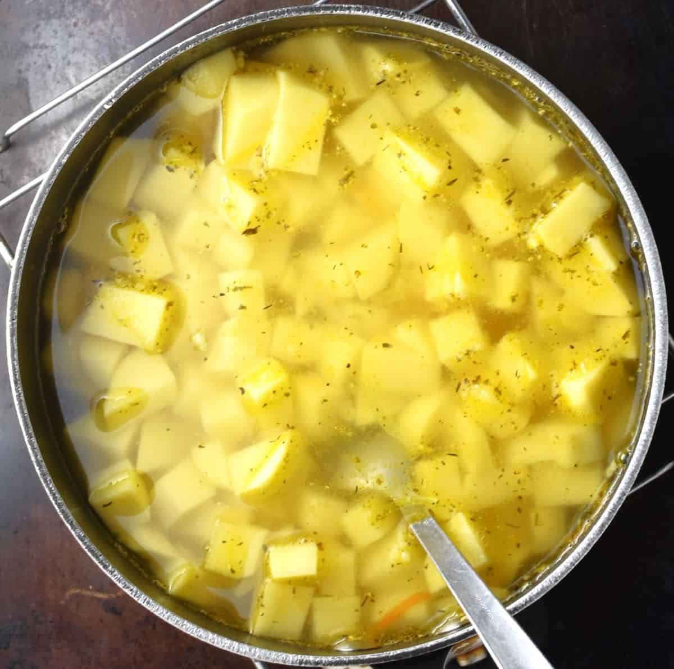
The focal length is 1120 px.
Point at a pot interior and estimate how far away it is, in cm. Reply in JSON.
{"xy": [41, 389], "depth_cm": 42.6}
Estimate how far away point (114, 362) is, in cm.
42.4
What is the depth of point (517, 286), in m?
0.422
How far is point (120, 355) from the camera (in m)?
0.424
